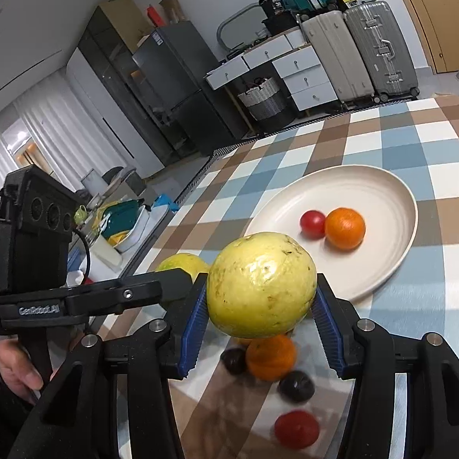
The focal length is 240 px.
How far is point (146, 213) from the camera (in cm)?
101.1
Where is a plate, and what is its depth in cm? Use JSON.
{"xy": [379, 188], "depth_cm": 28.4}
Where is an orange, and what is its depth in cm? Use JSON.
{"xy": [345, 227], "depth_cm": 23.6}
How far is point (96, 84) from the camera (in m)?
2.56
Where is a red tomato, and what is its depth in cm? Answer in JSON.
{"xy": [312, 224], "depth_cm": 27.8}
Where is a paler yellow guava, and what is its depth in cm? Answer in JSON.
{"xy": [261, 286], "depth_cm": 9.7}
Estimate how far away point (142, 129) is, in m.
3.06
